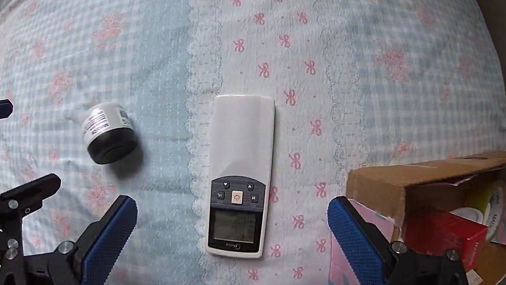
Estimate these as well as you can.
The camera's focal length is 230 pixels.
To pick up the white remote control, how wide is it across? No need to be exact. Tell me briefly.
I'd say 5 centimetres.
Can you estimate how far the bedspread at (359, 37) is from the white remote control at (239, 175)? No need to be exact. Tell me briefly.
About 19 centimetres, straight-line.
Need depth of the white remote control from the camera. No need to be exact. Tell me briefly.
Approximately 19 centimetres.
